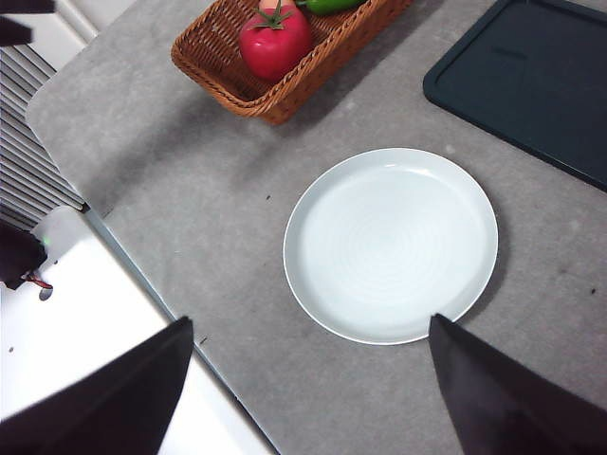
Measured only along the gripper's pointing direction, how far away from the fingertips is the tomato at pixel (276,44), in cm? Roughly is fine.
approximately 40 centimeters
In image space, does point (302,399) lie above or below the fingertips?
below
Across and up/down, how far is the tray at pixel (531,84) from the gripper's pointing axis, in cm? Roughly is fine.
right by 21 centimeters, up by 5 centimeters
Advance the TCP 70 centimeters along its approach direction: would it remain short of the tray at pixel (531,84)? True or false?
false
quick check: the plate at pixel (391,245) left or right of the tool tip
right
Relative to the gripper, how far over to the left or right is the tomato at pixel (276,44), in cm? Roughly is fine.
left by 4 centimeters
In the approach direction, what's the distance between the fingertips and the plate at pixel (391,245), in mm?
approximately 247 millimeters
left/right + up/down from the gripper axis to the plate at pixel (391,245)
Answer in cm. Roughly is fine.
right by 7 centimeters, down by 8 centimeters
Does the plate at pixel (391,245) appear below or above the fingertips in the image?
above
